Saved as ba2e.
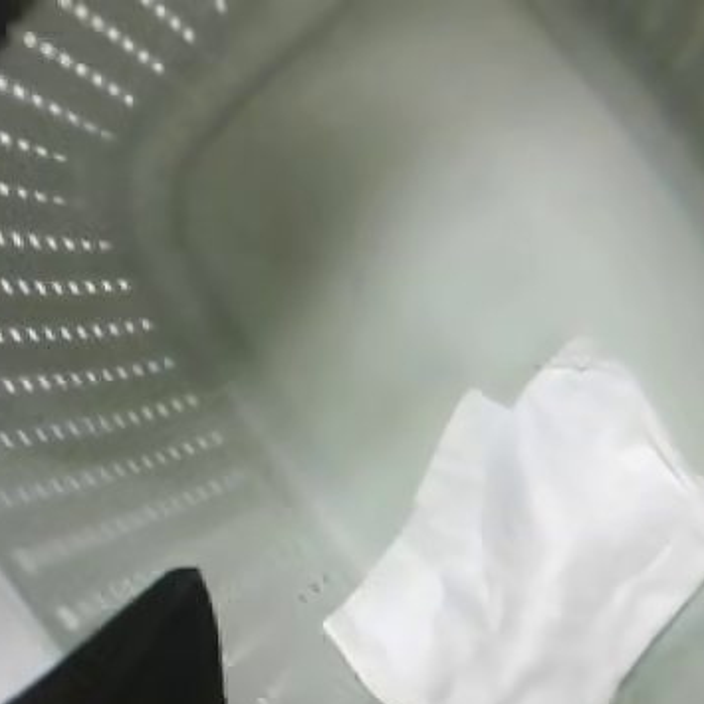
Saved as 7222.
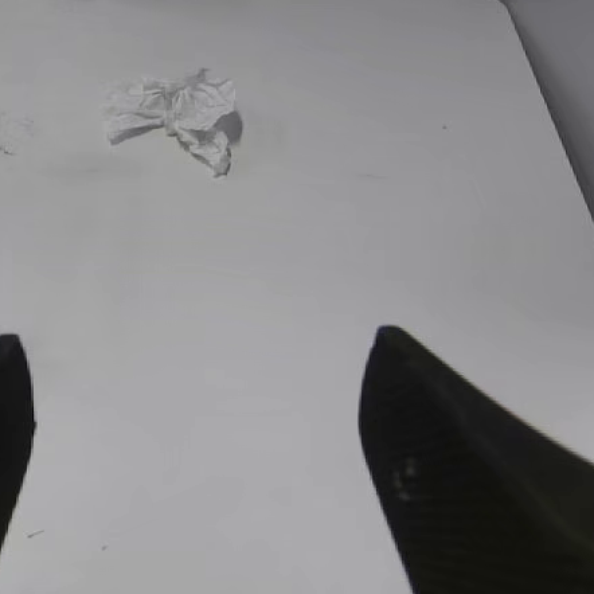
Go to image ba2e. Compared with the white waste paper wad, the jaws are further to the left in the image.
